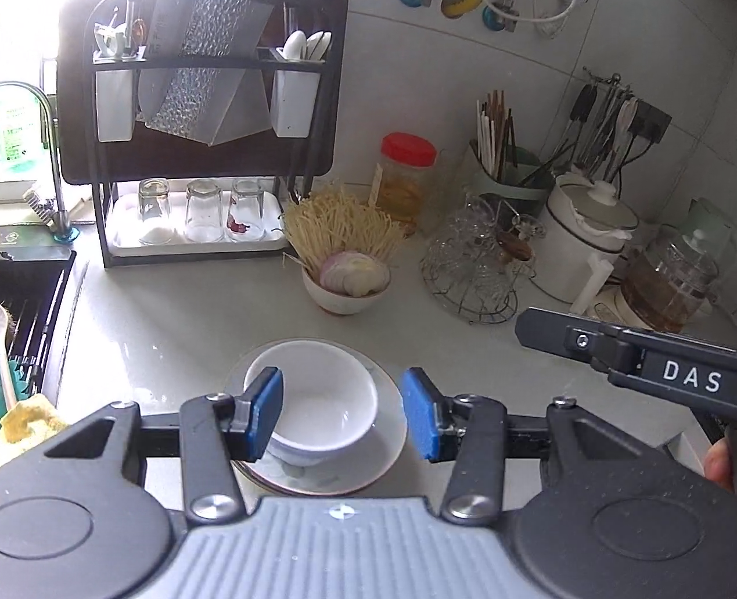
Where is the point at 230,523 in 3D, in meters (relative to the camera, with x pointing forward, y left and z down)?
(0.058, 0.020, 0.034)

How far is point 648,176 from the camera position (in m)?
1.00

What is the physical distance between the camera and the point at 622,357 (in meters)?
0.13

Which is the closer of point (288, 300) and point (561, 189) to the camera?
point (288, 300)

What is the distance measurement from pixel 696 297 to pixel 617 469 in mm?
756

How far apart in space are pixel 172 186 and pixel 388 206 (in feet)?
1.16

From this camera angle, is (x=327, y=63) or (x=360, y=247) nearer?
(x=327, y=63)

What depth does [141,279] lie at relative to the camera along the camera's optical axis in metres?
0.54

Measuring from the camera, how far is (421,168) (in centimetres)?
68.1

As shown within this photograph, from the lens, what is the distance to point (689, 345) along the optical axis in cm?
11.5

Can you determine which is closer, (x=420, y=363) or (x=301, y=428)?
(x=301, y=428)

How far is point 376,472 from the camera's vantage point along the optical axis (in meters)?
0.38

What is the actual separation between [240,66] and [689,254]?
0.74 metres

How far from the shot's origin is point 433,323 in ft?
2.06

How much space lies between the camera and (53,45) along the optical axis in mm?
411

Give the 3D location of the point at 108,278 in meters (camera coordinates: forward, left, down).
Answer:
(0.525, 0.359, -0.025)

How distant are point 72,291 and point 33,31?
495 mm
